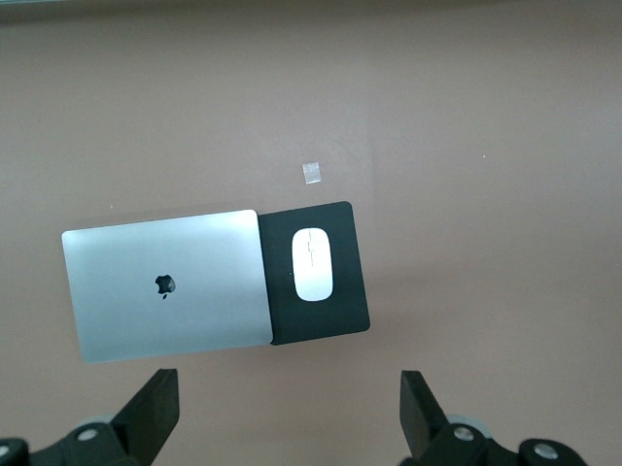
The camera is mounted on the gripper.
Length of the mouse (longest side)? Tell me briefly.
Looks like 4.5 inches.

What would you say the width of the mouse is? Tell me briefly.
Looks like 2.4 inches.

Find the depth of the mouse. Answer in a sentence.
I'd estimate 23.0 inches.

